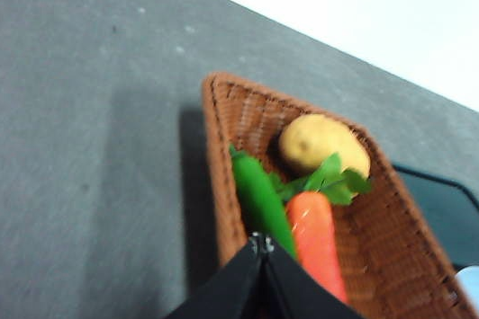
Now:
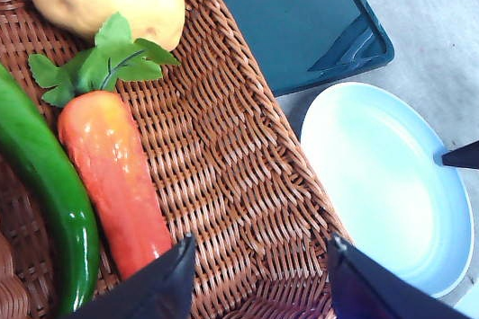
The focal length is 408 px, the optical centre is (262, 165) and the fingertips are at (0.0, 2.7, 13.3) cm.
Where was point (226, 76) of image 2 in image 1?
[395, 218]
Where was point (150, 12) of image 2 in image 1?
[351, 162]
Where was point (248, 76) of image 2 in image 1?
[415, 218]
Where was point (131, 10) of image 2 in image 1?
[342, 156]
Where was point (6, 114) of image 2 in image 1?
[261, 188]
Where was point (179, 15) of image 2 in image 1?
[367, 171]
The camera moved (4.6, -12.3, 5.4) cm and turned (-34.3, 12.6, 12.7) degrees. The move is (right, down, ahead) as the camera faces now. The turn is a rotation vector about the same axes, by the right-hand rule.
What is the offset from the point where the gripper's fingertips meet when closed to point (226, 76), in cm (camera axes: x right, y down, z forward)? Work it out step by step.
Match in image 1: (395, 218)
Lens distortion: small
Corrected for the turn = (395, 218) rotated by (34.3, -12.6, -12.7) degrees = (289, -62)
Parallax in y = -62 - 76 = -138 px
Pixels from centre = -62 - 165 = -227 px
Depth = (focal length * move down - pixels from centre * move ahead) / parallax = (408 * (-12.3) - (-227) * 5.4) / (-138) = (-5018.4 - (-1225.8)) / (-138) = -3792.6 / (-138) = 27.5 cm
Right of the camera = (x - centre x) * depth / focal length = (226 - 262) * 27.5 / 408 = -2.4 cm
Down from the camera = (y - centre y) * depth / focal length = (76 - 165) * 27.5 / 408 = -6.0 cm
From the fingertips = (right, down, depth) - fingertips = (-2.4, -6.0, 27.5) - (0.0, 2.7, 13.3) = (-2.4, -8.7, 14.2) cm
Is that point where the fingertips would close? no
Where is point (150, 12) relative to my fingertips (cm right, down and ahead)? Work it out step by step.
Match in image 1: (351, 162)
Lens distortion: small
Corrected for the turn = (351, 162) rotated by (34.3, -12.6, -12.7) degrees = (232, -127)
Parallax in y = -127 - 12 = -139 px
Pixels from centre = -127 - 165 = -292 px
Depth = (focal length * move down - pixels from centre * move ahead) / parallax = (408 * (-12.3) - (-292) * 5.4) / (-139) = (-5018.4 - (-1576.8)) / (-139) = -3441.6 / (-139) = 24.8 cm
Right of the camera = (x - centre x) * depth / focal length = (150 - 262) * 24.8 / 408 = -6.8 cm
Down from the camera = (y - centre y) * depth / focal length = (12 - 165) * 24.8 / 408 = -9.3 cm
From the fingertips = (right, down, depth) - fingertips = (-6.8, -9.3, 24.8) - (0.0, 2.7, 13.3) = (-6.8, -12.0, 11.5) cm
Is that point where the fingertips would close? no
